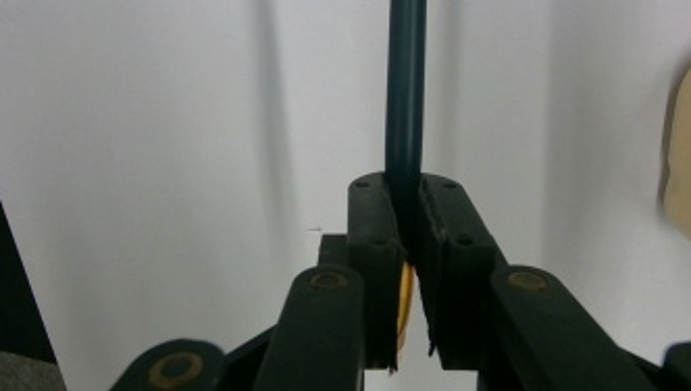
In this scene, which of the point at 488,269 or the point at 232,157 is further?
the point at 232,157

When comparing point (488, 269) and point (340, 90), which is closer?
point (488, 269)

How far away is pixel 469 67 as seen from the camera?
172 millimetres

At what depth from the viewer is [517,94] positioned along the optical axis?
17.6cm

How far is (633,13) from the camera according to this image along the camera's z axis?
0.552 feet

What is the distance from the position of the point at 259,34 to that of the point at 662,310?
8.76 inches

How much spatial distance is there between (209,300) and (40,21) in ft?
0.403

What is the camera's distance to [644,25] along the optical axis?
0.170 m

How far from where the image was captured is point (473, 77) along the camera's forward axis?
0.569ft

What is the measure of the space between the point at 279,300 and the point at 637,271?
6.48 inches

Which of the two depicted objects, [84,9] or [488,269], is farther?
[84,9]

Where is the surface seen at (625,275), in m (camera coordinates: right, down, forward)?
(0.130, 0.037, 0.205)

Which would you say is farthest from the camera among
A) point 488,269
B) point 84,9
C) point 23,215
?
point 23,215

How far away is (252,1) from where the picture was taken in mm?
161

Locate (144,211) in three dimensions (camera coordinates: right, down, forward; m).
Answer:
(-0.080, 0.006, 0.184)

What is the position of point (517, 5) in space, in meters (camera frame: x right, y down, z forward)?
(0.065, -0.072, 0.165)

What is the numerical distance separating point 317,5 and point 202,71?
0.160 feet

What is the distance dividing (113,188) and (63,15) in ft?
0.211

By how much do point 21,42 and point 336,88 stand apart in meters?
0.112

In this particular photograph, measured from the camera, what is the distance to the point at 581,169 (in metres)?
0.188

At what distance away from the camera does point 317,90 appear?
172 millimetres

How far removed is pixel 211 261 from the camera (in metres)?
0.192

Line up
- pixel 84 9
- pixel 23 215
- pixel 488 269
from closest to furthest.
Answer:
pixel 488 269 → pixel 84 9 → pixel 23 215
